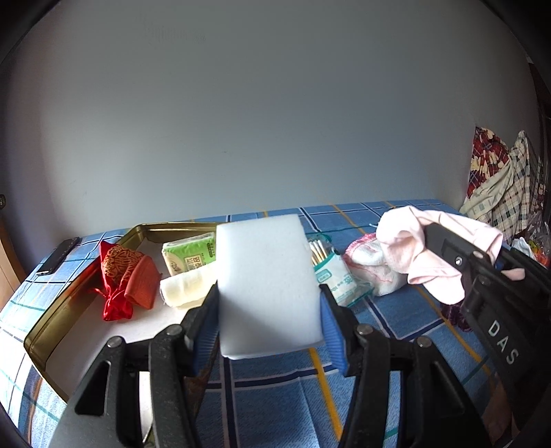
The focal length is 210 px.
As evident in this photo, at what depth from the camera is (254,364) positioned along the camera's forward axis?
0.509ft

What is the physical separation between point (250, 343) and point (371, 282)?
175 mm

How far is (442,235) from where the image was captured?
0.097 meters

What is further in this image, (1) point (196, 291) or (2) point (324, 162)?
(2) point (324, 162)

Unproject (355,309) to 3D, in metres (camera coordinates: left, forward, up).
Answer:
(-0.092, 0.201, -0.079)

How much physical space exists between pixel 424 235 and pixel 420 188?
53.4 centimetres

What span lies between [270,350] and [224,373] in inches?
3.52

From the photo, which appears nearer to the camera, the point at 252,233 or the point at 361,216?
the point at 252,233

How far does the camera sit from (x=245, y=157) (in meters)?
0.401

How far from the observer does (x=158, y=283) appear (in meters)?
0.241

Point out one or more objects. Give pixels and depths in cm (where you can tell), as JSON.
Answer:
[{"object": "red pouch", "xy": [121, 276], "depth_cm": 21.4}, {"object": "rolled cream cloth", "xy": [186, 286], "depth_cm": 20.5}, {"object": "white foam sponge block", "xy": [267, 286], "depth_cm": 11.0}, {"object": "dark phone", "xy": [59, 255]}, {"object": "green tissue pack", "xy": [189, 255], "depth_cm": 23.5}, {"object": "gold tin tray", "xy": [55, 321]}]

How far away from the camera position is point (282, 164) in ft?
1.372

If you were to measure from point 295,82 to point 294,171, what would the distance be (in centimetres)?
19.5

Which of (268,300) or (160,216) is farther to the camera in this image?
(160,216)

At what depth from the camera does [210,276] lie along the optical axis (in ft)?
0.714

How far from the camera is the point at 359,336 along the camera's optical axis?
0.233 feet

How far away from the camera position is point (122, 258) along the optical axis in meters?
0.225

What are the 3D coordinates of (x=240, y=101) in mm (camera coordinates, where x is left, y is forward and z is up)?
(55, 346, 261)
